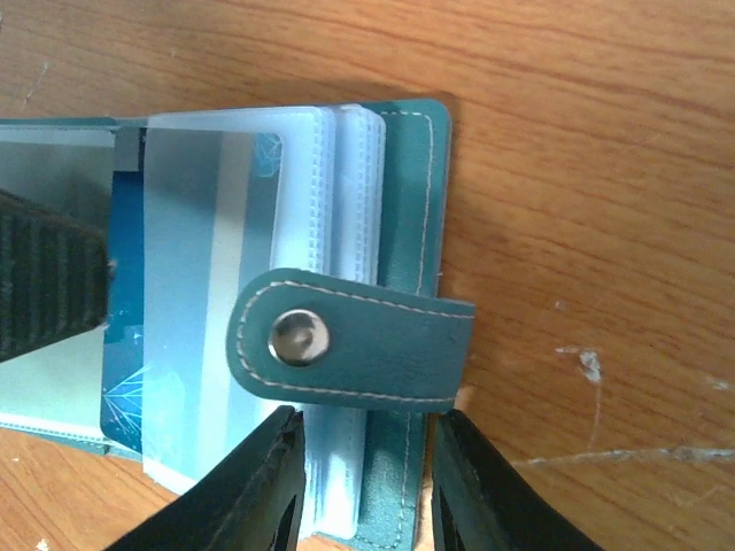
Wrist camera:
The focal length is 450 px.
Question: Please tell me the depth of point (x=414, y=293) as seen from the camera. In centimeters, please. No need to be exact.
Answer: Estimated at 10 cm.

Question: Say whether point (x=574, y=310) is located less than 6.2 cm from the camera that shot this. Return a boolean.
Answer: False

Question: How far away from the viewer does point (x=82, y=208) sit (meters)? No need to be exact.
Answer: It's 0.12 m away.

